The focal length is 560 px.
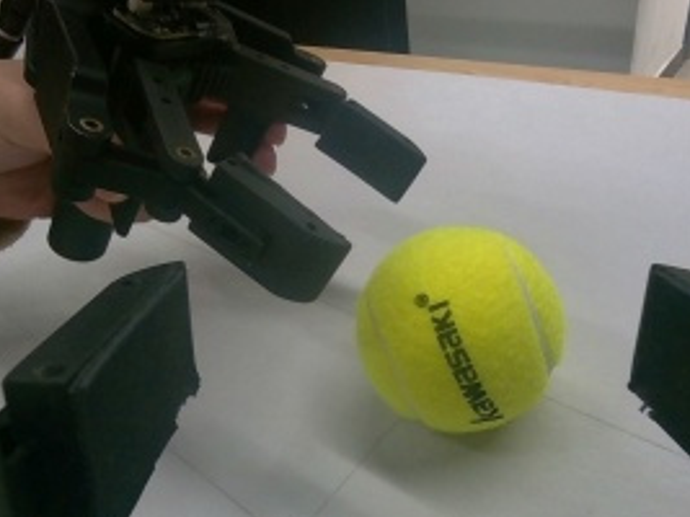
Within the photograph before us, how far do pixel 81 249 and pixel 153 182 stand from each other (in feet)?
0.383

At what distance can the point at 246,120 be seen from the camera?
21.6 cm

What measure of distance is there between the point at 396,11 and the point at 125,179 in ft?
5.300

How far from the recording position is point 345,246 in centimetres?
14.5

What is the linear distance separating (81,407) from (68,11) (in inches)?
5.33

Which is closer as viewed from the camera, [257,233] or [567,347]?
[257,233]

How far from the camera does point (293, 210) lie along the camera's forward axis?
14.4 centimetres

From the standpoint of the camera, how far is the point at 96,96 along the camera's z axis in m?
0.145

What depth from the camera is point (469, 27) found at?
182.5 cm

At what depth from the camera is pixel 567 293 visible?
23.9 centimetres

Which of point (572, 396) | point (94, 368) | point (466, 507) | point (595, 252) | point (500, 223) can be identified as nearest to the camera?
point (94, 368)

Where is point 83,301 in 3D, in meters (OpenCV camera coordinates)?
(-0.132, 0.022, 0.288)

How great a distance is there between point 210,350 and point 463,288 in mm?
130

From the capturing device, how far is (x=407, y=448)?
18.8cm

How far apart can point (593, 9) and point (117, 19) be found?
5.639 ft

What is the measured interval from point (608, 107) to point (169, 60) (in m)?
0.323

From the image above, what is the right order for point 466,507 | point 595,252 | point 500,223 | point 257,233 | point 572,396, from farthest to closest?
point 500,223, point 595,252, point 572,396, point 466,507, point 257,233

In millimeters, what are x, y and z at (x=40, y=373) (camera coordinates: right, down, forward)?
(-36, 13, 66)

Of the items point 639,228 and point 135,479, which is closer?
point 135,479

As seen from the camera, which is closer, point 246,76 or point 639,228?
point 246,76

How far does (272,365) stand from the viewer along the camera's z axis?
231 millimetres

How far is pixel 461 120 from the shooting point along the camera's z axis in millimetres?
408

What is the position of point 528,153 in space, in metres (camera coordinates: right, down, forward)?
(0.115, -0.066, 0.350)
